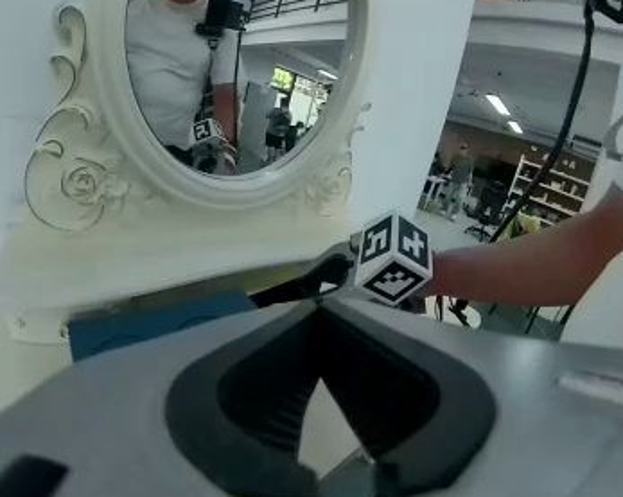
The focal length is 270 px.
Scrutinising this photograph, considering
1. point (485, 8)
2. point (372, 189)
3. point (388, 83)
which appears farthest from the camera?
point (485, 8)

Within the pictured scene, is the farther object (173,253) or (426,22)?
(426,22)

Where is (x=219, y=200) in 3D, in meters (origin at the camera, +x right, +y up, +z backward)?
(-0.166, 0.083, -0.469)

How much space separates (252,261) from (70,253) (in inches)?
11.12

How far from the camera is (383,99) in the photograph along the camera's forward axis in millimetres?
619

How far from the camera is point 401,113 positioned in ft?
2.336

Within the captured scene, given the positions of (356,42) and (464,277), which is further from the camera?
(356,42)

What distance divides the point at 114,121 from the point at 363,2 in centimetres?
53.7

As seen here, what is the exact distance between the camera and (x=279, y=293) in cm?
50.4

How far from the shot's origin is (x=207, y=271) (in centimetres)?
40.9

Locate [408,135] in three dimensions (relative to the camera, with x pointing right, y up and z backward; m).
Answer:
(0.324, 0.360, -0.805)

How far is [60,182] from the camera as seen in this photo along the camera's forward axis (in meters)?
0.276

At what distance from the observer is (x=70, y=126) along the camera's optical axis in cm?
25.4

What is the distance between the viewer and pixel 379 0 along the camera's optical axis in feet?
1.419

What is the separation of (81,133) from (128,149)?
0.228 feet

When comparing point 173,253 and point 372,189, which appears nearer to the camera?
point 173,253

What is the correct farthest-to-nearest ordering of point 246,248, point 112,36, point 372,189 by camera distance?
point 372,189 → point 246,248 → point 112,36

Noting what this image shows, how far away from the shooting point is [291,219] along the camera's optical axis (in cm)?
61.1

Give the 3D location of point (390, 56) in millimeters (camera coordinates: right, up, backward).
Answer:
(208, 475, -554)

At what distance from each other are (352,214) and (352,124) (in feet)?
0.895

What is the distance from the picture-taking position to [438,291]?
0.360 metres

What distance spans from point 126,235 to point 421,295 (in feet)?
1.462

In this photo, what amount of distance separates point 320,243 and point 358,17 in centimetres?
52.1
